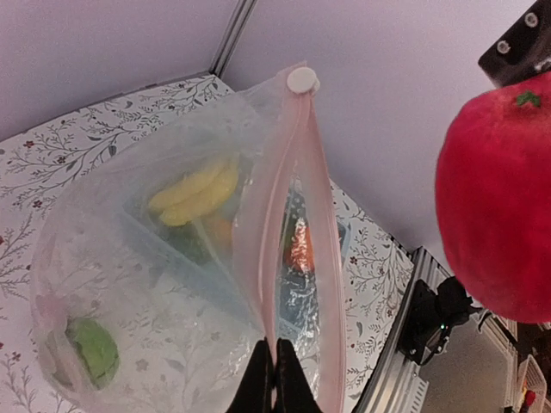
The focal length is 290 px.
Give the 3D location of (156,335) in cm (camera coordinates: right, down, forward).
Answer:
(-14.2, 16.1, 31.4)

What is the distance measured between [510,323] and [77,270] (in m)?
1.20

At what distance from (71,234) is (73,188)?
0.08 meters

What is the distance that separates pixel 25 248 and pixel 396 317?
2.095 feet

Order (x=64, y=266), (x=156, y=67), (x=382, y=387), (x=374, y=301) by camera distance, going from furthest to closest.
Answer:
(x=156, y=67) > (x=374, y=301) > (x=382, y=387) > (x=64, y=266)

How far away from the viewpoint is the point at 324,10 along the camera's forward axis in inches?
21.47

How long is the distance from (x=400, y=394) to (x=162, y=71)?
82.7 centimetres

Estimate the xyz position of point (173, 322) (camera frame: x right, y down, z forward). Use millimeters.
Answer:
(-123, 148, 330)

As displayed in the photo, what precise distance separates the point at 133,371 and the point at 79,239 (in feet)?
0.61

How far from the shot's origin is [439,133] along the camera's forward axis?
54.6 cm

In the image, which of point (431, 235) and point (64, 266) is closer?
point (64, 266)

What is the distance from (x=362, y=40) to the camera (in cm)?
53.9

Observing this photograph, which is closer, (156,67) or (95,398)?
(95,398)

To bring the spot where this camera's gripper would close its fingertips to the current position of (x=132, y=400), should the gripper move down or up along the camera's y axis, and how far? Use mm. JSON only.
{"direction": "down", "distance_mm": 176}

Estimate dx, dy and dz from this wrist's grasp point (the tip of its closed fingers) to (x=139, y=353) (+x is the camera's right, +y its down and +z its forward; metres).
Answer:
(-0.159, 0.127, 0.200)

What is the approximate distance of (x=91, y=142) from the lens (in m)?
0.43

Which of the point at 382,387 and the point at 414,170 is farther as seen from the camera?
the point at 414,170

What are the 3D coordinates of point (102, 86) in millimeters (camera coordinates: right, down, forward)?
(-339, -231, 484)

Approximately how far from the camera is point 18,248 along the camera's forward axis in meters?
0.28

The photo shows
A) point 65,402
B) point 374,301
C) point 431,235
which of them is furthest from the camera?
point 431,235

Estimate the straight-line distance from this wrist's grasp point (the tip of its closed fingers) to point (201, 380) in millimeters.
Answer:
284

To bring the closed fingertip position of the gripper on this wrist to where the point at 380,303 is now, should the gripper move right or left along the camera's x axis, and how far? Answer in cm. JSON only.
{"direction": "right", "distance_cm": 20.9}

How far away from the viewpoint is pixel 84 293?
0.986 feet

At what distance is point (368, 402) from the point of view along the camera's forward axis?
15.03 inches

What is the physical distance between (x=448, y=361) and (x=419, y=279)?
20.7 centimetres

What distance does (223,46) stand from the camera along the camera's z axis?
69.6 centimetres

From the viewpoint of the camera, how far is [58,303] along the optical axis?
0.910ft
